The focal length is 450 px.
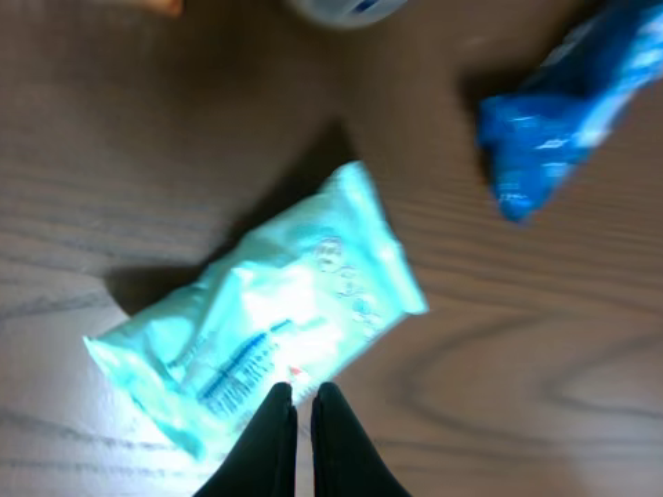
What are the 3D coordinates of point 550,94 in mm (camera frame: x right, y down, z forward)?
(92, -65, 194)

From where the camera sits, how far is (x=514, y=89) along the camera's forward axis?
22.5 centimetres

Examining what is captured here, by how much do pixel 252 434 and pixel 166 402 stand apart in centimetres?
10.9

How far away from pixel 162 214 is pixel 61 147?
4.5cm

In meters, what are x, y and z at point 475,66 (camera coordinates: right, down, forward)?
(0.067, -0.086, 0.216)

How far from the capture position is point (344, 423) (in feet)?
0.24

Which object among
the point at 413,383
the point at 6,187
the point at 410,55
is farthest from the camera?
the point at 413,383

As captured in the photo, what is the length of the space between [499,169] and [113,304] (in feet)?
0.58

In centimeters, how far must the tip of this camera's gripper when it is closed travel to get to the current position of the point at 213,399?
8.7

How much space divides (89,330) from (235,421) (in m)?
0.07

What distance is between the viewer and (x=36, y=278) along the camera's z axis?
17.1cm

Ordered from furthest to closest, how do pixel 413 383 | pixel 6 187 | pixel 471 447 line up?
pixel 471 447
pixel 413 383
pixel 6 187

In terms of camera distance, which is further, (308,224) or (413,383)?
(413,383)

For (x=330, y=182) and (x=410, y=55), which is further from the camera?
(x=410, y=55)

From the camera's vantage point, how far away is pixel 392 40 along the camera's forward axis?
0.20 meters

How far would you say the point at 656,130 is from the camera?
0.849ft

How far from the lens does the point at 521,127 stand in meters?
0.19

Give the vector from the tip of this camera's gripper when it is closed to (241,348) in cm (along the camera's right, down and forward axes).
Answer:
(-2.8, 0.5, 7.8)

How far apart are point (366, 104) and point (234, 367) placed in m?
0.13

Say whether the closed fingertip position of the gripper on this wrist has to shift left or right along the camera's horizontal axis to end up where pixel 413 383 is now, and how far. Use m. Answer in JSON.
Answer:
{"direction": "right", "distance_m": 0.050}

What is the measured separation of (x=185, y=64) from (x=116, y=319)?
0.11 m

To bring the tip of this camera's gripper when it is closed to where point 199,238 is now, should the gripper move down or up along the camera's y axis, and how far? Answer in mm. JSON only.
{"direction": "up", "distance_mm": 38}

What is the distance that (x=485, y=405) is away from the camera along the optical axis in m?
0.26

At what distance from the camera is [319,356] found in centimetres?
19.0

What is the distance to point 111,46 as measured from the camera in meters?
0.16

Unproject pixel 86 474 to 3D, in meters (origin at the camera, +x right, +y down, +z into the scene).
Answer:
(-0.110, 0.102, 0.193)

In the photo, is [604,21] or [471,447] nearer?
[604,21]
